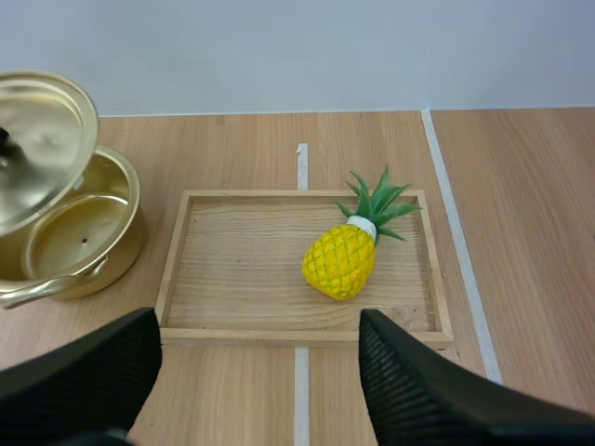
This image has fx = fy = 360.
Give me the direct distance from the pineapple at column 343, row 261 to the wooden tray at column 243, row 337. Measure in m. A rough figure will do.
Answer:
0.11
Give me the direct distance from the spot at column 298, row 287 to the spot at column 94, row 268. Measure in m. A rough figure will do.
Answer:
0.18
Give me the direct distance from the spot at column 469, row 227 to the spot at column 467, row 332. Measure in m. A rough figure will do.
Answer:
0.11
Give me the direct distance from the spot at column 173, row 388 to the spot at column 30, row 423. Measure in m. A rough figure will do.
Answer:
0.28
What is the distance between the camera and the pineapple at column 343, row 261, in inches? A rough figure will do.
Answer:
12
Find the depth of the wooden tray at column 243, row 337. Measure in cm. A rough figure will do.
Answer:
31
